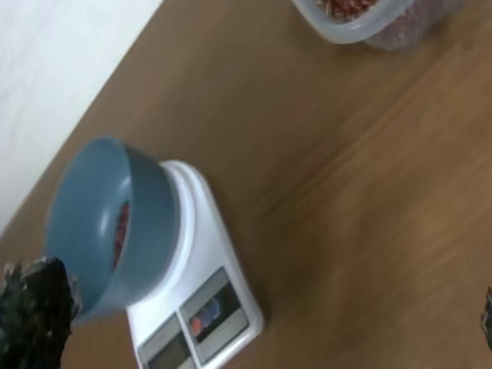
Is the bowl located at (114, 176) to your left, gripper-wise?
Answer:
Yes.
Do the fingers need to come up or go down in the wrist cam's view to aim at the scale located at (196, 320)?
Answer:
Down.
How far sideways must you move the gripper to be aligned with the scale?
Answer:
Left 7.9cm.
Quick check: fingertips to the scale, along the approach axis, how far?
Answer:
21.0cm.
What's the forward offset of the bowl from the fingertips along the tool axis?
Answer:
33.3cm.
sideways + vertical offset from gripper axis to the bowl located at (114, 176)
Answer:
Left 18.4cm, down 17.9cm.
